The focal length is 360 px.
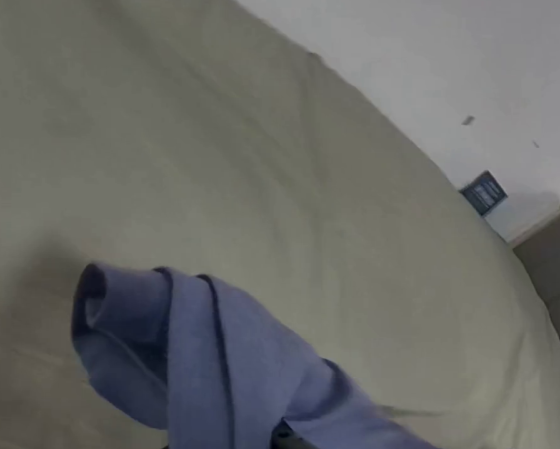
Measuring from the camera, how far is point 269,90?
1.750 ft

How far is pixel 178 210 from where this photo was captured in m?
0.269

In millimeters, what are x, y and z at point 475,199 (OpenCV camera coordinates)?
(777, -112, 1285)

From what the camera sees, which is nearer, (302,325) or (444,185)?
(302,325)

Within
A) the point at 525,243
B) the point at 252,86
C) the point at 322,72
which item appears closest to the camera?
the point at 252,86

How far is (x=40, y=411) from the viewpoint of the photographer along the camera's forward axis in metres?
0.133

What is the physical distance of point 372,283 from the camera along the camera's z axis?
39.0cm

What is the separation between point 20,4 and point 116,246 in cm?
33.6

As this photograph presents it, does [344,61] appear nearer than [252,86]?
No

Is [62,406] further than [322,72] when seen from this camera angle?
No

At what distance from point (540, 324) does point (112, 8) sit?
1288 mm

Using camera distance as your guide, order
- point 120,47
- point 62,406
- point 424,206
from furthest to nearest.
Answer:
1. point 424,206
2. point 120,47
3. point 62,406

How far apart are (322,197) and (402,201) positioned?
25.6 cm

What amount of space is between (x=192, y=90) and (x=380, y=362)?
0.356m

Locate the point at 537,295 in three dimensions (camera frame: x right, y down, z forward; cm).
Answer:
(93.5, 22.5, 105.6)

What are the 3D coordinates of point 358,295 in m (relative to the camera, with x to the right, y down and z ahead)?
(0.082, 0.072, 0.360)

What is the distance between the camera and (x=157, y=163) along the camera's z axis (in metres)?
0.282

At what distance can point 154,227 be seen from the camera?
0.245 meters

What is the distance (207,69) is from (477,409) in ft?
1.952

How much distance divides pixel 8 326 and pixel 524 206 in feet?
5.354

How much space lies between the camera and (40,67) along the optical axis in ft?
0.838

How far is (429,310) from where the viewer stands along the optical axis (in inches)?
17.75

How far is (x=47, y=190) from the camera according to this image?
0.669 ft
